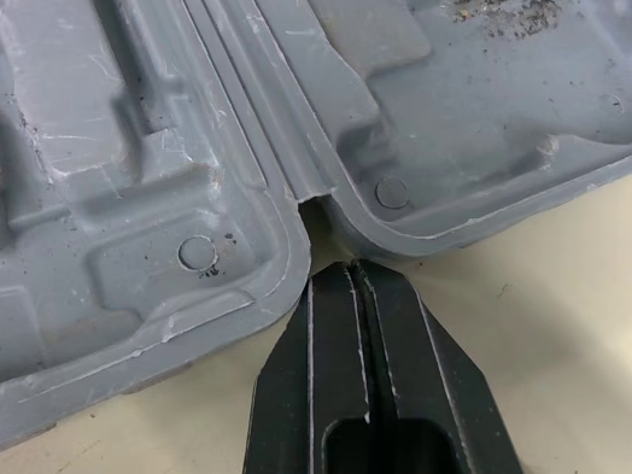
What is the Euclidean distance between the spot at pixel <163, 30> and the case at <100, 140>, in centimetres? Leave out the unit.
2.8
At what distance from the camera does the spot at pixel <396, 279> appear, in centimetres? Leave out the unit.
7.9
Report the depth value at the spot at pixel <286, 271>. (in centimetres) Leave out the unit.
8.1
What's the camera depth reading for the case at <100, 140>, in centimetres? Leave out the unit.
9.1
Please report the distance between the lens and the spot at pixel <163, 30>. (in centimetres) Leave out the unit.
9.9
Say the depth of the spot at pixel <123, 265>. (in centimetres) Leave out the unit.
9.6
